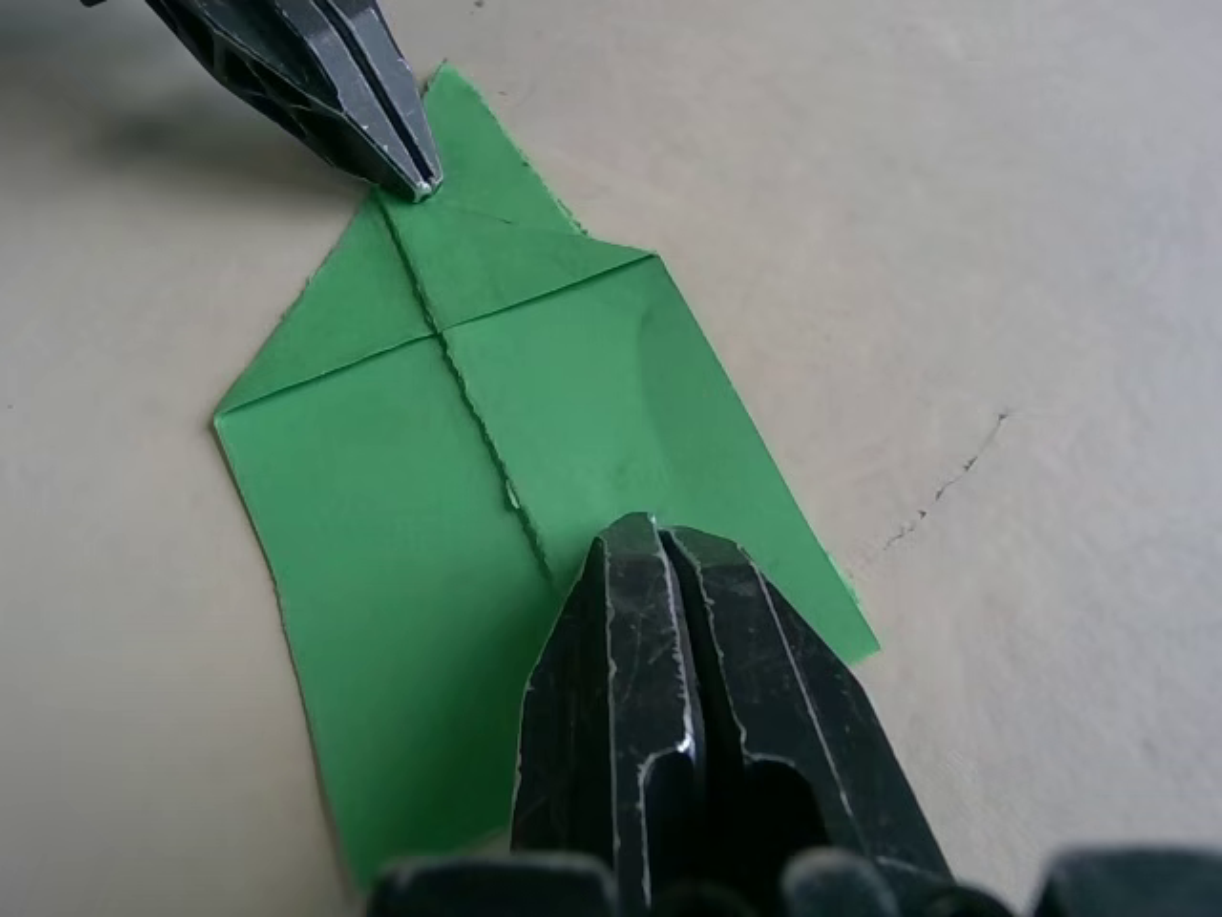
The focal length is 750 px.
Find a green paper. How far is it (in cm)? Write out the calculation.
Location: (489, 383)
Edges: (264, 547), (703, 338)
Size in the image = sqrt((703 - 264)^2 + (547 - 338)^2) = 486 px
True size: about 7.4 cm
Depth = focal length * true size / size in the image = 750 * 7.4 / 486 = 11.4 cm
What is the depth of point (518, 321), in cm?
12.4
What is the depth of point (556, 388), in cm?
11.8
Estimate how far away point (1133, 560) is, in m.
0.10
